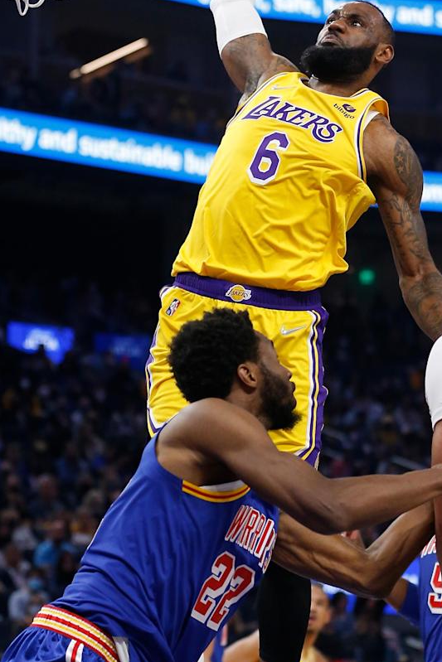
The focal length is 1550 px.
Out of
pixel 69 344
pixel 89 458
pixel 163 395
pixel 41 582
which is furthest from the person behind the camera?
pixel 69 344

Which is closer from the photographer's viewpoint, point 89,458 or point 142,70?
point 89,458

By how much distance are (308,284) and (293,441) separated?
22.5 inches

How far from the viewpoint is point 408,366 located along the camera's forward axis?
28458 mm

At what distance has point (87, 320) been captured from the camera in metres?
27.2

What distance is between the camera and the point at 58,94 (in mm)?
26344

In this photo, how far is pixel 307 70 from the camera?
19.2 ft

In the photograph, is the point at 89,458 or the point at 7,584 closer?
the point at 7,584

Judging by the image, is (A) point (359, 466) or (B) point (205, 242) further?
(A) point (359, 466)

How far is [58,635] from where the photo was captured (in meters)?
4.32

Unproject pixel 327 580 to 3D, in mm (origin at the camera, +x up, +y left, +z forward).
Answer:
(-775, -332, 4811)

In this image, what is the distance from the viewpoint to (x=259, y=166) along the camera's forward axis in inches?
215

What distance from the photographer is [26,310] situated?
2665 centimetres

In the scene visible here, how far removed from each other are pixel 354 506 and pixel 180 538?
509mm

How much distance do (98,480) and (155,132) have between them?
7.63 meters

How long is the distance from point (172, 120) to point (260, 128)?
22158 millimetres

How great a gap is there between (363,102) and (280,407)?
5.50 ft

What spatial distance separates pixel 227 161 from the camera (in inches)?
218

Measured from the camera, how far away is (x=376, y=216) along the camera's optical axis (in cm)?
2827

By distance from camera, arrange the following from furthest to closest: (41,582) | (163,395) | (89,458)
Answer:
(89,458)
(41,582)
(163,395)

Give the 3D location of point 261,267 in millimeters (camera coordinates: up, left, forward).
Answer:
(225, -143, 5440)

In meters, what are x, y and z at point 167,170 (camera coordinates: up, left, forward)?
(2.68, 0.88, 25.74)

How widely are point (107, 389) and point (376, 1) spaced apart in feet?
29.8
